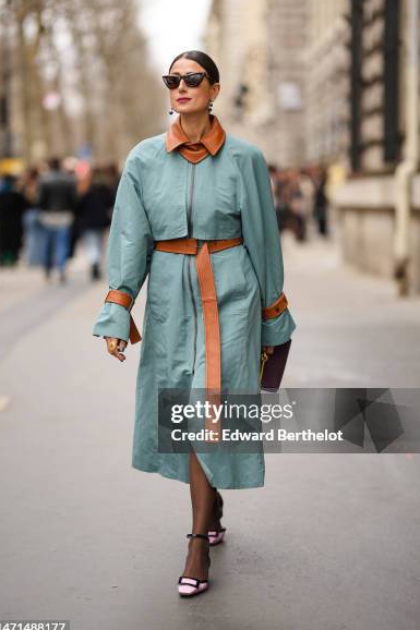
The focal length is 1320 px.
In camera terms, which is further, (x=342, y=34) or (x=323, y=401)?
(x=342, y=34)

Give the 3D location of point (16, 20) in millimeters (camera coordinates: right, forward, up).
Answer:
(-2662, 18185, 4068)

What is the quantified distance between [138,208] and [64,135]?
153 feet

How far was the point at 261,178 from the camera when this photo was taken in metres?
4.40

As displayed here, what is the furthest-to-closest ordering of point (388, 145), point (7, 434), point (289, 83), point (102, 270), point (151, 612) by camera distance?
1. point (289, 83)
2. point (102, 270)
3. point (388, 145)
4. point (7, 434)
5. point (151, 612)

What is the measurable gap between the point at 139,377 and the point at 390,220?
1296cm

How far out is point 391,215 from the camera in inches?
671

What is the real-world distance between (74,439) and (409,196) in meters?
9.01

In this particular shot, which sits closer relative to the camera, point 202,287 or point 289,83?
point 202,287

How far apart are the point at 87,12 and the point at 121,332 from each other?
28701 millimetres

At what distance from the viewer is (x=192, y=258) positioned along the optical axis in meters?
4.34

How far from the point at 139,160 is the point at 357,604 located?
159 centimetres

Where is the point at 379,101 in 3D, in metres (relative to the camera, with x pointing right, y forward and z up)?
(2.36, 18.44, 2.98)

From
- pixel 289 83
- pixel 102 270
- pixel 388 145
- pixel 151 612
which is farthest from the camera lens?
pixel 289 83

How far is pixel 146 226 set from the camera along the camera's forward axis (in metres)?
4.38

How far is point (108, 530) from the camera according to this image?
5023mm

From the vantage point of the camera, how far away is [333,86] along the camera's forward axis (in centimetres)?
3304

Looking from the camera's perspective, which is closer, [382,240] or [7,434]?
[7,434]

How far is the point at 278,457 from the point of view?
6.42 metres

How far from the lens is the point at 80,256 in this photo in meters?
28.4

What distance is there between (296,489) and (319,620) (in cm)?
176

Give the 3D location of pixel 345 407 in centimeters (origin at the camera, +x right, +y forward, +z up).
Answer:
(78, 760, -53)

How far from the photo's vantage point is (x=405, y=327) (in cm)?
1183
